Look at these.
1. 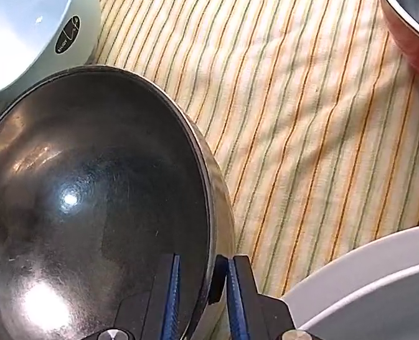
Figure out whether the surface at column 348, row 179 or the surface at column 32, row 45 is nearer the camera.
The surface at column 348, row 179.
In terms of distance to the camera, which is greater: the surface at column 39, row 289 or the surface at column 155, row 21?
The surface at column 155, row 21 is the more distant one.
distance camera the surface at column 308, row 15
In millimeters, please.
Depth: 196 millimeters.
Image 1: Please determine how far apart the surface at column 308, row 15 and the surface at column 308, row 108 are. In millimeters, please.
Around 57 millimeters.
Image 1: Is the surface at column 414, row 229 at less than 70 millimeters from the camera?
No.
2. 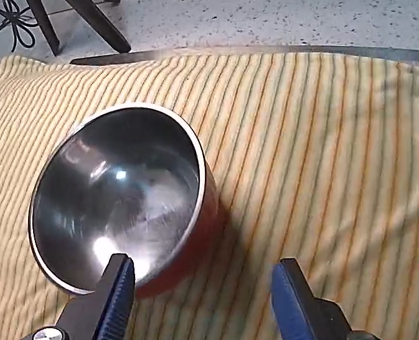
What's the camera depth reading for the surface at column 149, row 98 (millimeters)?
Approximately 294 millimeters.
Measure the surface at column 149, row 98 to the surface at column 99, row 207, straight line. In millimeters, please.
Estimated: 103 millimeters.
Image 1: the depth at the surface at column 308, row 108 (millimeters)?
It's 182 millimeters away.
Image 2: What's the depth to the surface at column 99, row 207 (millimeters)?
I'd say 234 millimeters.
